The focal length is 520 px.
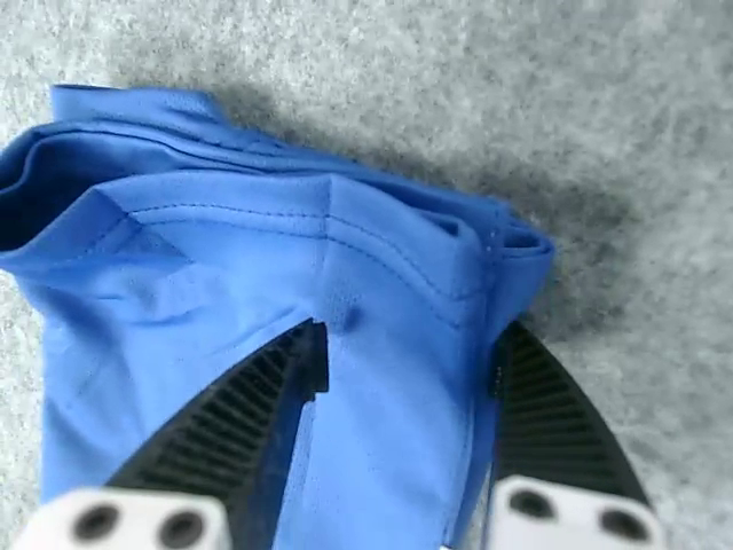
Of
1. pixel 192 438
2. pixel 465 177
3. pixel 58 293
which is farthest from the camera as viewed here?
pixel 58 293

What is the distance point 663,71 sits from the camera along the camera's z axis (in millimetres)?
97

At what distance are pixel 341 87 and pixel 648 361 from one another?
9.5 cm

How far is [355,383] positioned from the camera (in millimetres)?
133

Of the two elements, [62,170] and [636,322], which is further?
[62,170]

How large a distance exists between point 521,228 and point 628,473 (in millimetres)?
50

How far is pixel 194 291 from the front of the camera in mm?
153

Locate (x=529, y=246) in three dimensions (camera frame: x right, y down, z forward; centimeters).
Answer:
(3.6, -0.4, 11.0)

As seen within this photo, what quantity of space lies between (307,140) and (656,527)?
0.114 metres

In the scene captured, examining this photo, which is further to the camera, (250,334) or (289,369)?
(250,334)

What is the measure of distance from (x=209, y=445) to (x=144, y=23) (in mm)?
136

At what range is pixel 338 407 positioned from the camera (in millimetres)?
138

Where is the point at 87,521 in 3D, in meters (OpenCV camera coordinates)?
(-0.038, 0.035, 0.072)

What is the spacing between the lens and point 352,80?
13.1 cm

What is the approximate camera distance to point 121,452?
17.8cm

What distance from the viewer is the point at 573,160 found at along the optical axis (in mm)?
108

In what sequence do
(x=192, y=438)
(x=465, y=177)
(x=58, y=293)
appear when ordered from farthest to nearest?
(x=58, y=293) → (x=465, y=177) → (x=192, y=438)

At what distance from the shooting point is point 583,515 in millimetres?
73

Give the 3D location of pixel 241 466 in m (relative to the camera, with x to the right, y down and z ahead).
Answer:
(-0.020, 0.034, 0.088)

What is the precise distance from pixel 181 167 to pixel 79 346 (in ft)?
0.249

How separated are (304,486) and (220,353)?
0.151 feet

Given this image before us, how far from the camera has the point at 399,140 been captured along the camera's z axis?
128 mm

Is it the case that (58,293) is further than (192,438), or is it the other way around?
(58,293)
